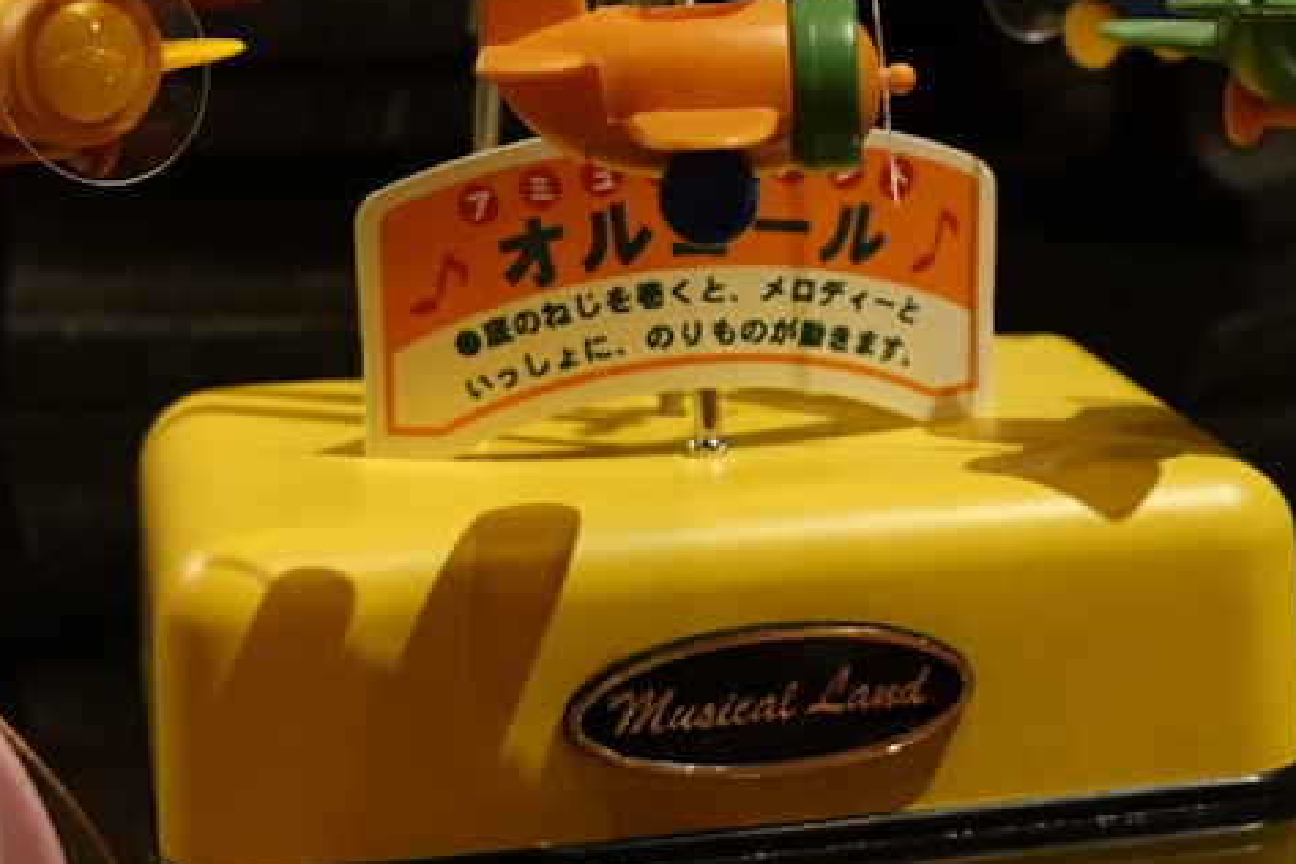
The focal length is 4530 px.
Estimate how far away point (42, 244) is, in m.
0.658
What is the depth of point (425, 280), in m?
0.496
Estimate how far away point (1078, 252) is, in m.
0.734
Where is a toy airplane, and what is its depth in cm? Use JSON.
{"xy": [20, 50], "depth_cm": 44.9}
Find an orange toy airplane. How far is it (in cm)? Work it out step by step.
Position in the image: (679, 80)
Edges: (482, 25), (865, 129)
Size in pixels = √((865 - 482)² + (129 - 25)²) = 397 px
Physical size ≈ 3.9 cm
Depth = focal length · physical size / size in pixels = 4530 · 3.9 / 397 = 44.5 cm
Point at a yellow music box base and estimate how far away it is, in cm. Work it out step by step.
Position in the image: (709, 632)
Edges: (151, 649), (1291, 608)
Size in pixels = √((1291 - 151)² + (649 - 608)²) = 1141 px
Physical size ≈ 12.3 cm
Depth = focal length · physical size / size in pixels = 4530 · 12.3 / 1141 = 48.8 cm
